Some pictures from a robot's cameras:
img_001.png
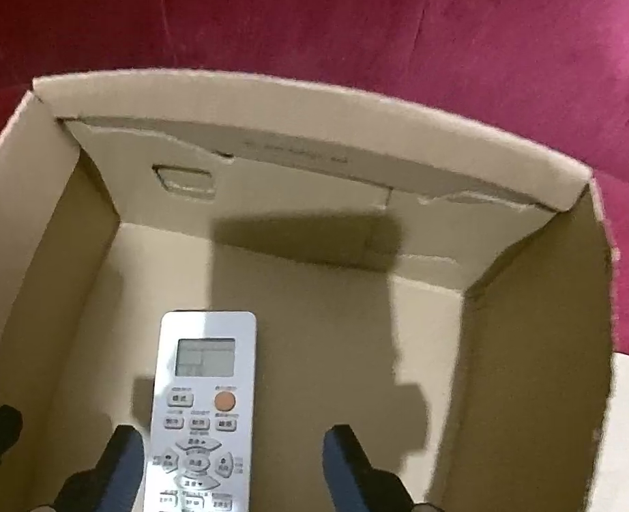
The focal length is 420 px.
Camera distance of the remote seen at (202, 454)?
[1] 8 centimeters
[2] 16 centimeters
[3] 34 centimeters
2
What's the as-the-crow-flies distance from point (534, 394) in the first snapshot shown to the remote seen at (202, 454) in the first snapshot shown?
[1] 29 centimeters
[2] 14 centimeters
2
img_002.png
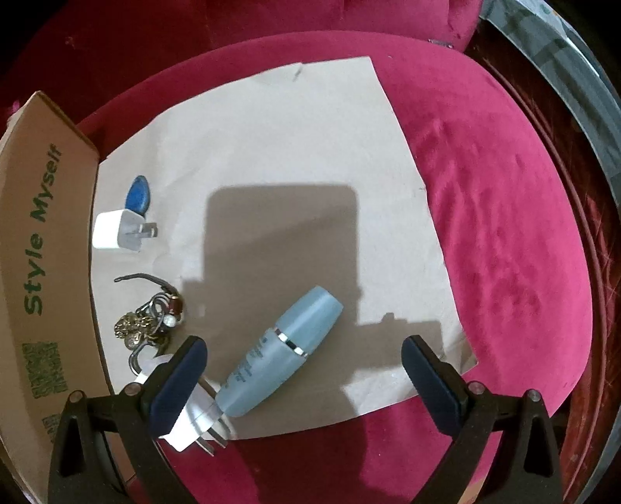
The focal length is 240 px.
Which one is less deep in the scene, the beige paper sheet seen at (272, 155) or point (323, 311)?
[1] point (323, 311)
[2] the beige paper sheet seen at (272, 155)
1
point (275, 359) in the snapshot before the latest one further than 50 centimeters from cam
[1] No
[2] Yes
1
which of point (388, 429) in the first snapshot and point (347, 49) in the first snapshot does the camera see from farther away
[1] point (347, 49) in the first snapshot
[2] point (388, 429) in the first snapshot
1
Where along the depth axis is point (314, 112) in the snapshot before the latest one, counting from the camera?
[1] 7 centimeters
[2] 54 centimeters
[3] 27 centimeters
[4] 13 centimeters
4
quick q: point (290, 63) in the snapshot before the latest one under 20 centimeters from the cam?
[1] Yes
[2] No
2
